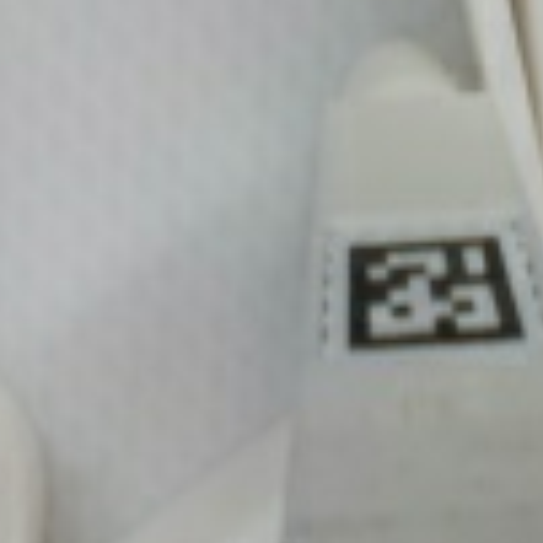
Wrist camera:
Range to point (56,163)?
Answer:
Approximately 18.6 cm.
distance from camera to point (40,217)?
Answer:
Approximately 18.9 cm.
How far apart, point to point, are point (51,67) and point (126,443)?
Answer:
My estimate is 4.8 cm.
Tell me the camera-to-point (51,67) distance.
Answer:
I'd estimate 18.3 cm.
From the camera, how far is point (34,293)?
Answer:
19.2 cm.
